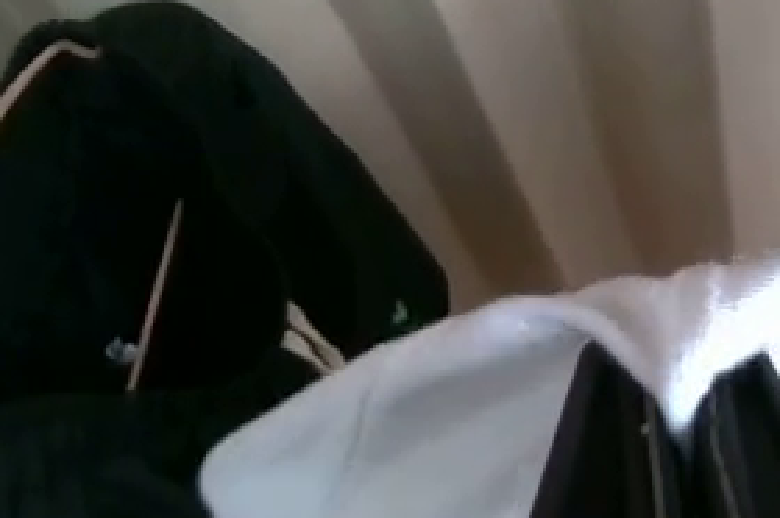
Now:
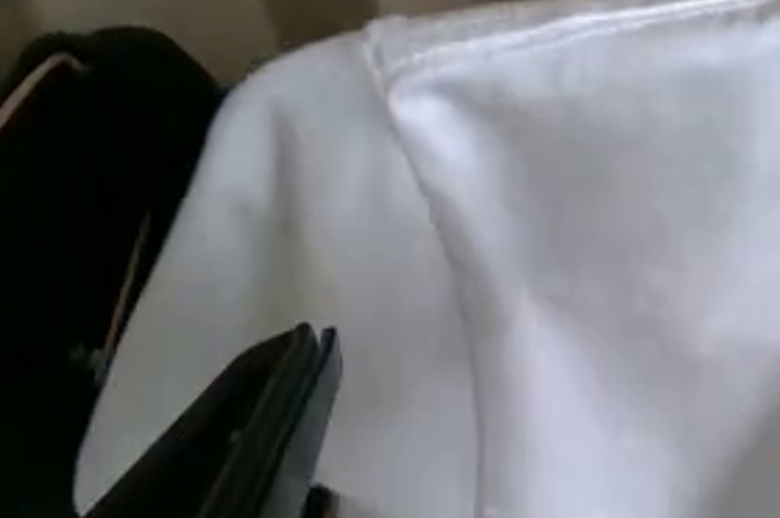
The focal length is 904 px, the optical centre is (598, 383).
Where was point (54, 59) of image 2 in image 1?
[52, 50]
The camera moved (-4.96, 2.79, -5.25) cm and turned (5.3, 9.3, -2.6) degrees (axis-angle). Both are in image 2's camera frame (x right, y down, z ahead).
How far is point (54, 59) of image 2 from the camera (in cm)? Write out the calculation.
In image 1: (52, 50)
Lens distortion: small
Without the rotation = (52, 50) rotated by (-5.3, -9.3, 2.6) degrees = (-133, 79)
Disparity in x = -133 - 54 = -187 px
Pixels from centre = -133 - 598 = -731 px
Depth = (focal length * move right - pixels from centre * move ahead) / disparity = (904 * (-4.96) - (-731) * (-5.25)) / (-187) = (-4483.84 - 3837.75) / (-187) = -8321.59 / (-187) = 44.5 cm
